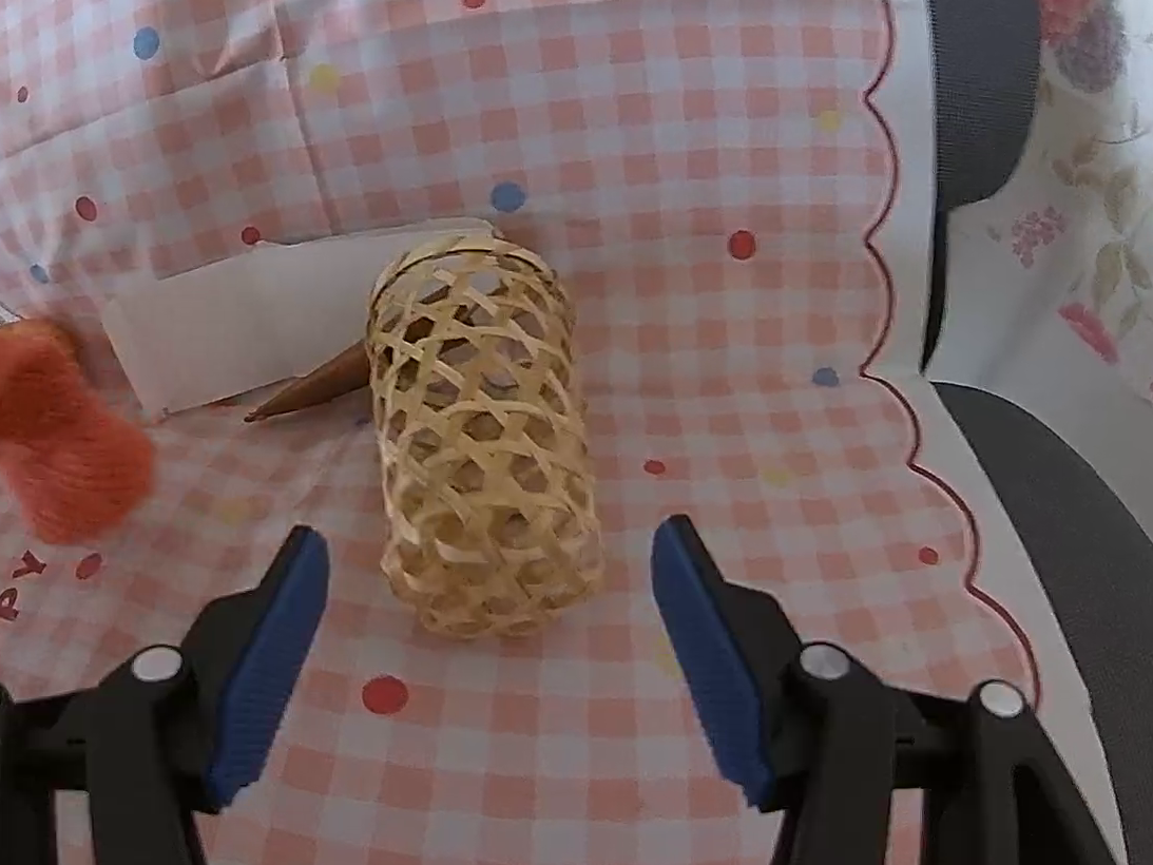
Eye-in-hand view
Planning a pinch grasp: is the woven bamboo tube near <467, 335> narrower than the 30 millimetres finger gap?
no
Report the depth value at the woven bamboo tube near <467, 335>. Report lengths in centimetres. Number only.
21.6
